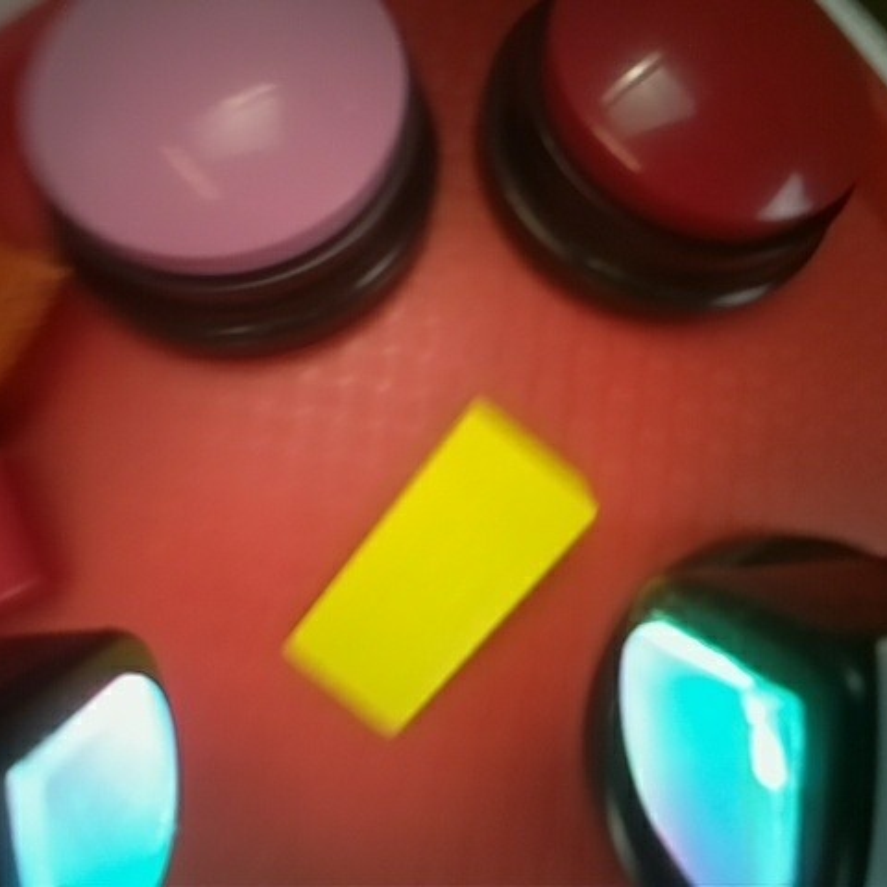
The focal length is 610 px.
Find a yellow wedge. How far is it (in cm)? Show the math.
Location: (440, 560)
Edges: (378, 523), (502, 621)
Apparent size = sqrt((502 - 378)^2 + (621 - 523)^2) = 158 px
Real size: about 3.0 cm
Distance = focal length * real size / apparent size = 610 * 3.0 / 158 = 11.6 cm
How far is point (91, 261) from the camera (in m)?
0.114
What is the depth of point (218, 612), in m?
0.126
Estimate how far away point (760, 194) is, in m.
0.115
